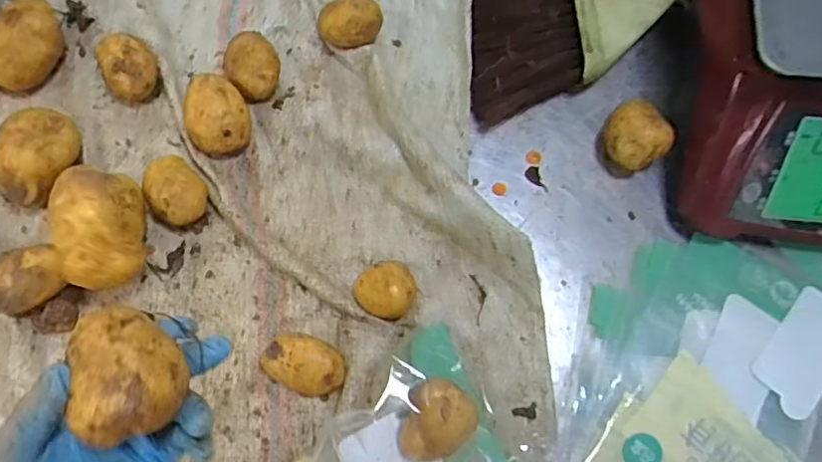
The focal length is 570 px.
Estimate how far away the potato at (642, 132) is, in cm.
51.7
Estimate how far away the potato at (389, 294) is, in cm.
48.5
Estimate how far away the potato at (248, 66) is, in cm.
51.9
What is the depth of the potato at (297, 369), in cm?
47.2
